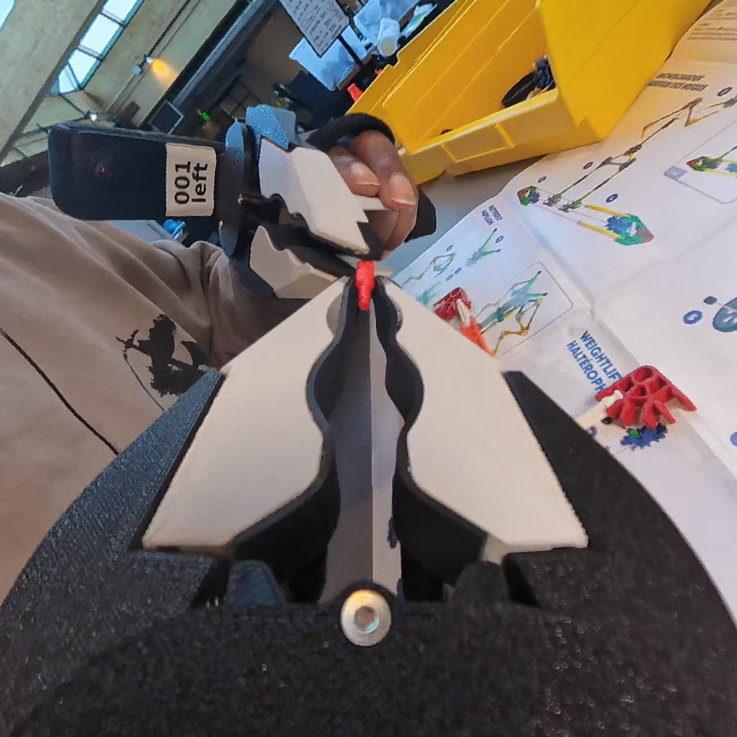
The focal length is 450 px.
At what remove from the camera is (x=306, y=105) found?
283.2 centimetres

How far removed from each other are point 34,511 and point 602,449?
25.8 cm

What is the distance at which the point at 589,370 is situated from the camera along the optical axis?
194mm

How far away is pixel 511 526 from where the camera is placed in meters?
0.07

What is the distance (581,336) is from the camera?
208 millimetres

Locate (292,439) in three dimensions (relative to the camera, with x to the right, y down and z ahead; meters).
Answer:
(-0.013, 0.012, 0.081)

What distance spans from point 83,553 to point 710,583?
0.08 m

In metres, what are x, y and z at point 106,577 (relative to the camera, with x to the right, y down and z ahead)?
(-0.034, 0.027, 0.062)

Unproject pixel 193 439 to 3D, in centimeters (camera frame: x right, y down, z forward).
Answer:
(-3.1, 1.2, 8.1)

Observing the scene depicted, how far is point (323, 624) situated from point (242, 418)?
0.04 meters

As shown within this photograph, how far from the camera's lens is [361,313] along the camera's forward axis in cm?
41.1

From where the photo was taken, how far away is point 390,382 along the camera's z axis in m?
0.12

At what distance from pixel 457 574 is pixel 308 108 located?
329.7 cm

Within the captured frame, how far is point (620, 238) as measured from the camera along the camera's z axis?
0.23m

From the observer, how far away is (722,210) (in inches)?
7.54

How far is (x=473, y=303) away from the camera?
0.29 metres
